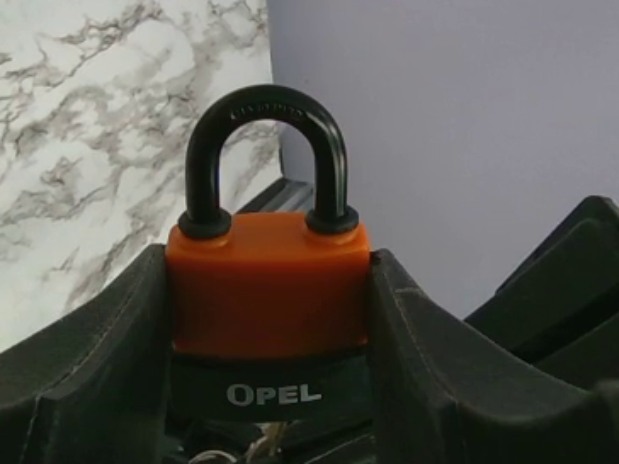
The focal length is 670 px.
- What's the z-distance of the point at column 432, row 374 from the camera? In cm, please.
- 8.1 cm
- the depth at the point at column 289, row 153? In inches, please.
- 29.5 in
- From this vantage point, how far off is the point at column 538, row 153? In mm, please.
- 623 mm
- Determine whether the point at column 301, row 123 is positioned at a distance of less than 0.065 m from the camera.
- no
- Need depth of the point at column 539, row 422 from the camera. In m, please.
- 0.043 m
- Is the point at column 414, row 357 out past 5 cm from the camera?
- yes
